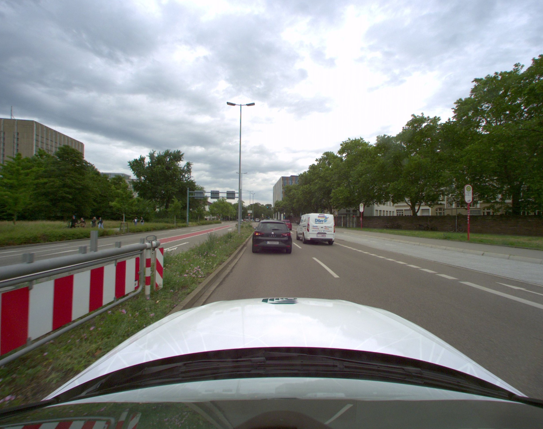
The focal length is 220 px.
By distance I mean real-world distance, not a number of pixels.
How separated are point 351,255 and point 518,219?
29064 millimetres

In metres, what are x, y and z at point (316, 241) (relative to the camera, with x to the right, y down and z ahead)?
(2.72, 1.60, 12.86)

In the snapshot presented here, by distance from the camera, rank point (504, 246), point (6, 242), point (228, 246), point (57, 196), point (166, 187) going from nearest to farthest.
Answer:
point (228, 246) < point (504, 246) < point (6, 242) < point (57, 196) < point (166, 187)

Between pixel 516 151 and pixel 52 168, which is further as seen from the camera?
pixel 52 168

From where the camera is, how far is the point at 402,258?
29.3ft

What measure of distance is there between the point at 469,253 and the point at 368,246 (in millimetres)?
4752

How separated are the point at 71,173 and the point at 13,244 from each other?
21406 mm

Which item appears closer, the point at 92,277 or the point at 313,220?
the point at 92,277

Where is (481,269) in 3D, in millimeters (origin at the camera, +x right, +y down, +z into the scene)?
(6730, 1733, 6731)

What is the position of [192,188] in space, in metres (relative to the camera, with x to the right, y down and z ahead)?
(-20.02, -6.44, 55.34)

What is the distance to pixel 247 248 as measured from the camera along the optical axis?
10617 mm

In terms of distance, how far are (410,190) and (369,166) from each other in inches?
329

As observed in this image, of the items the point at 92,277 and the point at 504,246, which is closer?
the point at 92,277

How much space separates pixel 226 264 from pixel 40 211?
4206cm

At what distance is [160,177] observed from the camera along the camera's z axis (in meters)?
49.9

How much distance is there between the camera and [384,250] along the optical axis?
11528mm

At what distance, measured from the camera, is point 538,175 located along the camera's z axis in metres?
21.5

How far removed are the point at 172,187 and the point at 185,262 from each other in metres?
48.4

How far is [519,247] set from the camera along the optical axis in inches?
406

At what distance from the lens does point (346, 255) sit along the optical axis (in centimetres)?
929

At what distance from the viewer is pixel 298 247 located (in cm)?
1157

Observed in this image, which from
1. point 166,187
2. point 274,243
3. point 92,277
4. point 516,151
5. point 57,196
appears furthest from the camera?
point 166,187

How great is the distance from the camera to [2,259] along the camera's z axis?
942 cm
